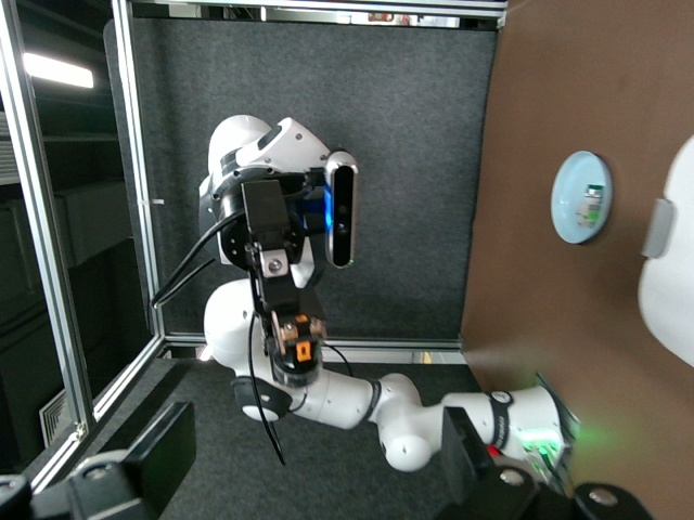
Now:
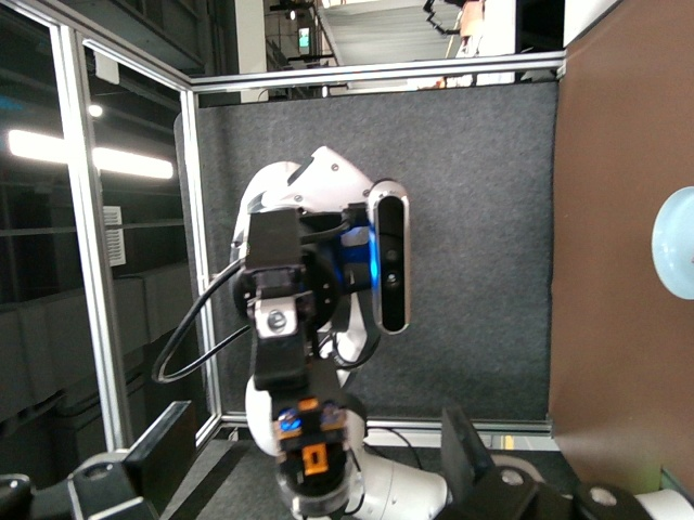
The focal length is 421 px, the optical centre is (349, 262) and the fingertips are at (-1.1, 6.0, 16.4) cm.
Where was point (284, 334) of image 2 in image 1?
[281, 274]
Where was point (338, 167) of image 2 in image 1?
[302, 136]
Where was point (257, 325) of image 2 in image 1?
[262, 269]
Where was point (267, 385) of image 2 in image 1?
[274, 307]
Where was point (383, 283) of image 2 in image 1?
[335, 230]
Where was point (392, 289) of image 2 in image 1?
[341, 235]
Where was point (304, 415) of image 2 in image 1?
[299, 324]
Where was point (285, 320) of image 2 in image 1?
[281, 265]
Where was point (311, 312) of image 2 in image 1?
[292, 257]
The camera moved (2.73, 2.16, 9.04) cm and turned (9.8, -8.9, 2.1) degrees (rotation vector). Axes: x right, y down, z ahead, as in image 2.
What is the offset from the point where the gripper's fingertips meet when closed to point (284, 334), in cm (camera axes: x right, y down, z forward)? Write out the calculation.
In image 1: (281, 274)
Lens distortion: small
Corrected for the turn = (281, 274) rotated by (-9.8, 8.9, -2.1) degrees = (348, 348)
Disparity in x = 348 − 284 = 64 px
Pixels from centre = 348 − 349 = -1 px
Depth = (focal length × move right − pixels from centre × move ahead) ÷ disparity = (421 × 2.73 − (-1) × 9.04) ÷ 64 = (1149.33 − (-9.04)) ÷ 64 = 1158.37 ÷ 64 = 18.1 cm
Right of the camera = (x − centre x) × depth ÷ focal length = (284 − 349) × 18.1 ÷ 421 = -2.8 cm
Down from the camera = (y − centre y) × depth ÷ focal length = (334 − 262) × 18.1 ÷ 421 = 3.1 cm
Offset = (right, down, depth) − fingertips = (-2.8, 3.1, 18.1) − (-1.1, 6.0, 16.4) = (-1.7, -2.9, 1.7) cm
Is that point where the fingertips would close? no
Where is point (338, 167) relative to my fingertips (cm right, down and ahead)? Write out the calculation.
In image 1: (302, 136)
Lens distortion: small
Corrected for the turn = (302, 136) rotated by (-9.8, 8.9, -2.1) degrees = (365, 212)
Disparity in y = 212 − 167 = 45 px
Pixels from centre = 212 − 262 = -50 px
Depth = (focal length × move down − pixels from centre × move ahead) ÷ disparity = (421 × 2.16 − (-50) × 9.04) ÷ 45 = (909.36 − (-452)) ÷ 45 = 1361.36 ÷ 45 = 30.3 cm
Right of the camera = (x − centre x) × depth ÷ focal length = (338 − 349) × 30.3 ÷ 421 = -0.8 cm
Down from the camera = (y − centre y) × depth ÷ focal length = (167 − 262) × 30.3 ÷ 421 = -6.8 cm
Offset = (right, down, depth) − fingertips = (-0.8, -6.8, 30.3) − (-1.1, 6.0, 16.4) = (0.3, -12.8, 13.9) cm
Is that point where the fingertips would close? no
